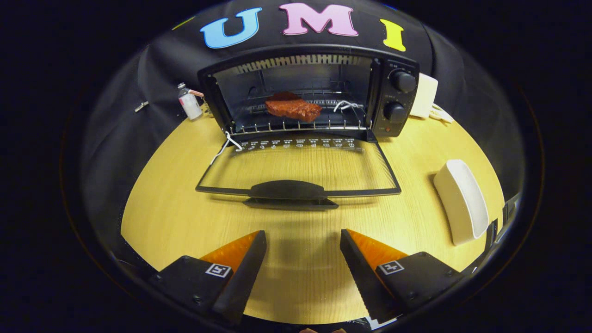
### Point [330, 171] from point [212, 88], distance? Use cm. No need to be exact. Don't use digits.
Twenty-four centimetres.

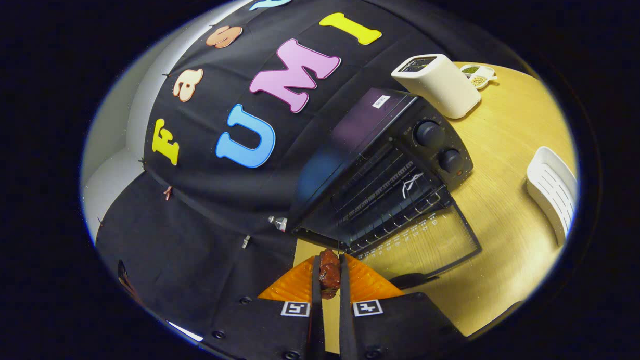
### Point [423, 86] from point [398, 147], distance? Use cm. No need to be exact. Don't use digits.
Twenty-two centimetres.

